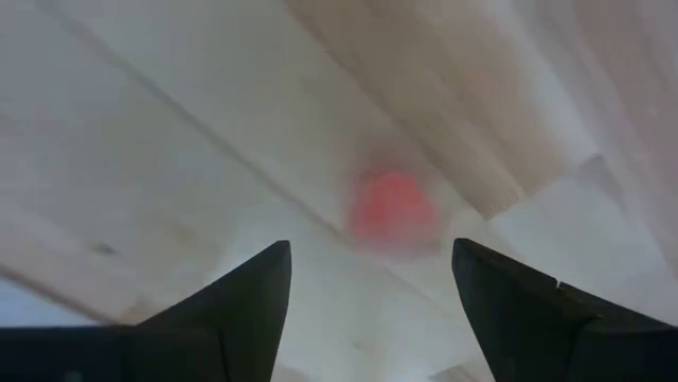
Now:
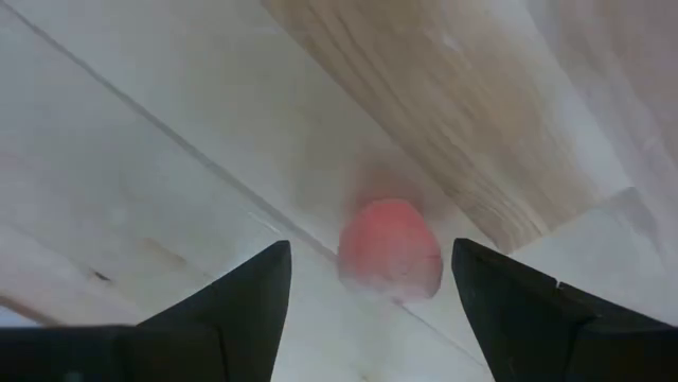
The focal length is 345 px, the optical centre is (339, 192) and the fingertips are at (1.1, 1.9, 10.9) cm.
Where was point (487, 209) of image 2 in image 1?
[470, 177]
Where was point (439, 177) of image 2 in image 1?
[427, 150]
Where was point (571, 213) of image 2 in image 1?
[546, 180]
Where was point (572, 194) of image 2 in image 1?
[546, 162]
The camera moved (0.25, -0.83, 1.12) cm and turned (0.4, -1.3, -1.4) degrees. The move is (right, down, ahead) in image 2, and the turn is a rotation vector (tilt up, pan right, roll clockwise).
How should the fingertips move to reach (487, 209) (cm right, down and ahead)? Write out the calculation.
In image 1: (470, 177)
Lens distortion: small
Corrected for the turn = (470, 177) rotated by (-0.4, 1.3, 1.4) degrees = (479, 183)
Parallax in y = 183 - 209 = -26 px
Pixels from centre = 183 - 192 = -9 px
Depth = (focal length * move down - pixels from centre * move ahead) / parallax = (345 * (-0.83) - (-9) * 1.12) / (-26) = (-286.35 - (-10.08)) / (-26) = -276.27 / (-26) = 10.6 cm
Right of the camera = (x - centre x) * depth / focal length = (487 - 339) * 10.6 / 345 = 4.5 cm
Down from the camera = (y - centre y) * depth / focal length = (209 - 192) * 10.6 / 345 = 0.5 cm
Offset = (right, down, depth) - fingertips = (4.5, 0.5, 10.6) - (1.1, 1.9, 10.9) = (3.4, -1.4, -0.3) cm
Would the fingertips close on that exact spot? maybe
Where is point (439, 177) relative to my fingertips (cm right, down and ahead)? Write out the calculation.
In image 1: (427, 150)
Lens distortion: small
Corrected for the turn = (427, 150) rotated by (-0.4, 1.3, 1.4) degrees = (436, 154)
Parallax in y = 154 - 177 = -23 px
Pixels from centre = 154 - 192 = -38 px
Depth = (focal length * move down - pixels from centre * move ahead) / parallax = (345 * (-0.83) - (-38) * 1.12) / (-23) = (-286.35 - (-42.56)) / (-23) = -243.79 / (-23) = 10.6 cm
Right of the camera = (x - centre x) * depth / focal length = (439 - 339) * 10.6 / 345 = 3.1 cm
Down from the camera = (y - centre y) * depth / focal length = (177 - 192) * 10.6 / 345 = -0.5 cm
Offset = (right, down, depth) - fingertips = (3.1, -0.5, 10.6) - (1.1, 1.9, 10.9) = (2.0, -2.4, -0.3) cm
Would the fingertips close on that exact spot? no
